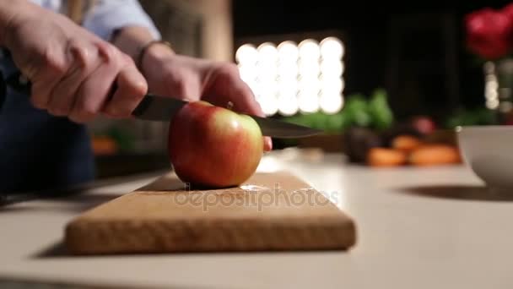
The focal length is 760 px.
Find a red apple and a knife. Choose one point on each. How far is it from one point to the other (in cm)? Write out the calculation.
Red apple: pixel (213, 145), depth ≈ 61.1 cm
Knife: pixel (173, 105), depth ≈ 67.1 cm
Gap in the image plane ≈ 5.3 cm
Depth gap = 67.1 − 61.1 = 6.0 cm
Total distance = √(gap in the image plane² + depth gap²) = √(5.3² + 6.0²) = 8.0 cm
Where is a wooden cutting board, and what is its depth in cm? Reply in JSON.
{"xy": [214, 220], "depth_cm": 46.8}
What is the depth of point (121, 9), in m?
0.843
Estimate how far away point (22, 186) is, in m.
0.821
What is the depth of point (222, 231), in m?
0.468
